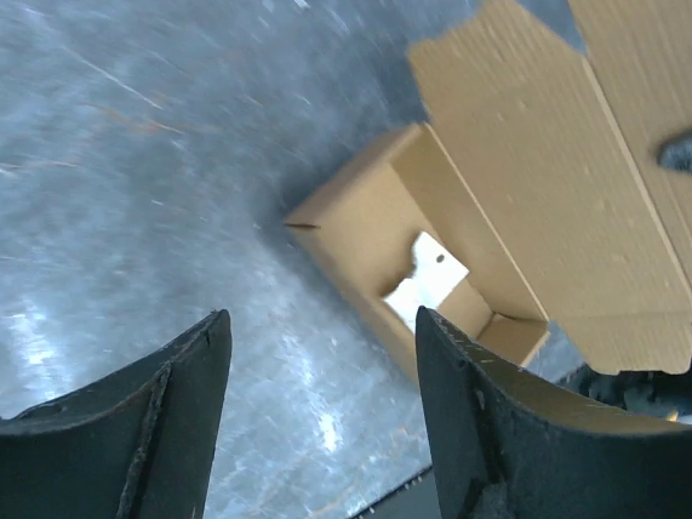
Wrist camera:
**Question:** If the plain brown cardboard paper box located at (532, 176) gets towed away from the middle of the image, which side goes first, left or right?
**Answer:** right

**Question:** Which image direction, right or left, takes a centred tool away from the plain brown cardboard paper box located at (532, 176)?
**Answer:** left

